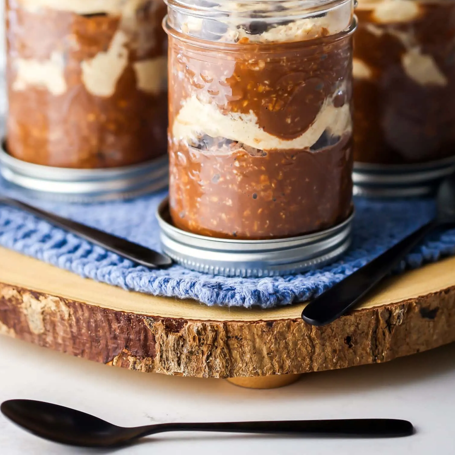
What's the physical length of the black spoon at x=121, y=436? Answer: 5.5 inches
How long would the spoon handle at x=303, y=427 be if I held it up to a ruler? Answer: 3.5 inches
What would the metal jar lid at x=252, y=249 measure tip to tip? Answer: 2.7 inches
